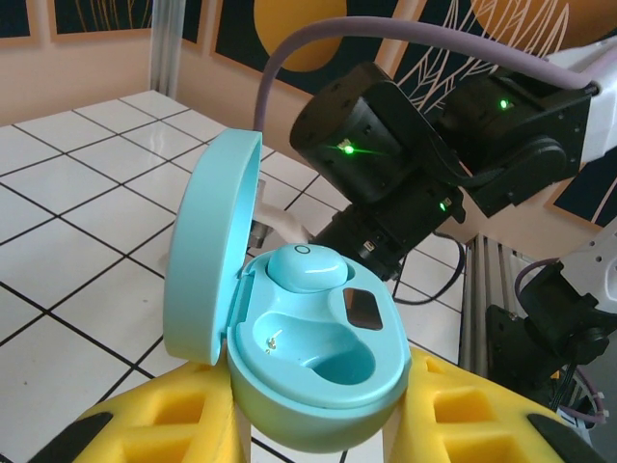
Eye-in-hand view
To hold on to the lid for as long as possible while panning, which way should the camera go, left or right?
Answer: Left.
If you stood where the camera is, facing the same way, which way, right or left, would you turn your head to look straight at the lid?
Answer: Left.
